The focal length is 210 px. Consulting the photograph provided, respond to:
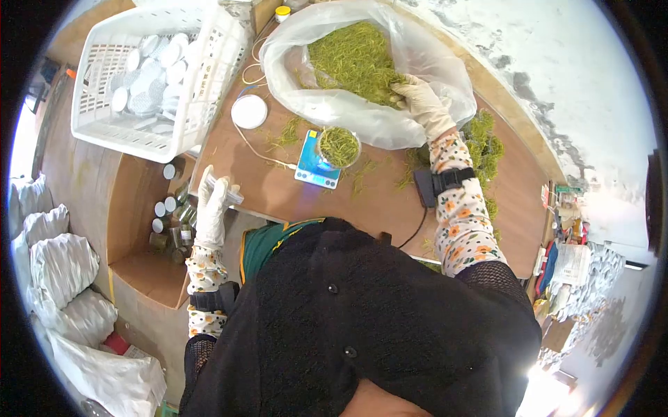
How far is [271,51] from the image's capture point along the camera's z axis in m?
0.397

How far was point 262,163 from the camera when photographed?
489 millimetres

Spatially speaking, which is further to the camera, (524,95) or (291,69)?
(524,95)

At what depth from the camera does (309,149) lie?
49.5 cm

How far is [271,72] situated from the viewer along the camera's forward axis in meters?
0.410

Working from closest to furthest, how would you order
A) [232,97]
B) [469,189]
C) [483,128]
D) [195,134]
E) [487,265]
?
1. [487,265]
2. [469,189]
3. [195,134]
4. [232,97]
5. [483,128]

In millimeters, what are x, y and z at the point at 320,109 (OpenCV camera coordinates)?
(-37, -219, 458)

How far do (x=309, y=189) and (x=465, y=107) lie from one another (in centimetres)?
47.8

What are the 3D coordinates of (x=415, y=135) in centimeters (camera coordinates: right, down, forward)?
(18.9, -16.7, 47.4)

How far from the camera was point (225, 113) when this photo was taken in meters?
0.458

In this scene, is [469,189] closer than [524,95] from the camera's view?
Yes

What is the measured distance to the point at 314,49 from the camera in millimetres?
483

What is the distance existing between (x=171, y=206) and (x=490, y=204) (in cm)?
146.4

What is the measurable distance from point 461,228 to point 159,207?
1384 mm

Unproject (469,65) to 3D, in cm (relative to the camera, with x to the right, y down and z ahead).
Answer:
(50.0, -52.2, 56.0)

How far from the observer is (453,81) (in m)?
0.503

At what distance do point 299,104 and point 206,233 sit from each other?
13.37 inches

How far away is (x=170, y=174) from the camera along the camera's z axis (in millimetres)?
948

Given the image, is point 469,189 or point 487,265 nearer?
point 487,265

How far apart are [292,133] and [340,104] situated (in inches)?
5.48

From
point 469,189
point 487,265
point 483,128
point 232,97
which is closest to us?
point 487,265

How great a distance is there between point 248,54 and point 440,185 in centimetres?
59.9

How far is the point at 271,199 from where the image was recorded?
0.503 meters
